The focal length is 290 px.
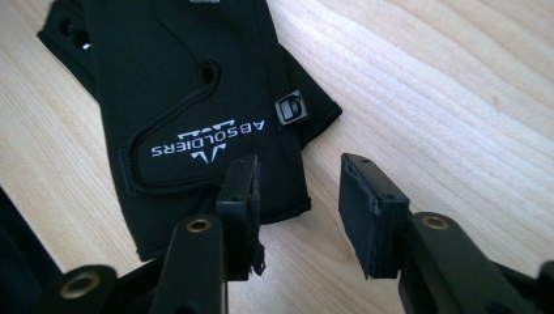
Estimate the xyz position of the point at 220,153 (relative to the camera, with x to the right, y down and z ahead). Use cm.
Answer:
(-2.5, -0.1, 12.6)

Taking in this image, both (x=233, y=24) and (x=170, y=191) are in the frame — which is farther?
(x=233, y=24)

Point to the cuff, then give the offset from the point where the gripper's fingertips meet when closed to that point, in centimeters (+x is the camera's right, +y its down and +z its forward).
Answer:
(196, 131), offset (-4.9, -1.9, 2.9)

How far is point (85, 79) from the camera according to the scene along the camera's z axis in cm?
16.8

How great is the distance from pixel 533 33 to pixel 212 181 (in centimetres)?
16.8

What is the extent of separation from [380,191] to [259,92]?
83 mm

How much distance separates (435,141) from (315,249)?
7.8 cm

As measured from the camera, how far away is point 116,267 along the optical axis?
0.153 metres

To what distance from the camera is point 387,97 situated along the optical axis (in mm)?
144

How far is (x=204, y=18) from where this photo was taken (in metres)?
0.154

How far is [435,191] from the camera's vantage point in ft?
0.437

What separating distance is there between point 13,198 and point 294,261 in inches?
6.90

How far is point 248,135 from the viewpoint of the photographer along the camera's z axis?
129 mm

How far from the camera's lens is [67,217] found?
16.4cm

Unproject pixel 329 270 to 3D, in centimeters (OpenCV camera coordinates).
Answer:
(2.6, 5.4, 13.5)

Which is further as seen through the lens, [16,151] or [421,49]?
[16,151]

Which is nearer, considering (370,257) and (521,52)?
(370,257)

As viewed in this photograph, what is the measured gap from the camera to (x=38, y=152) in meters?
0.176
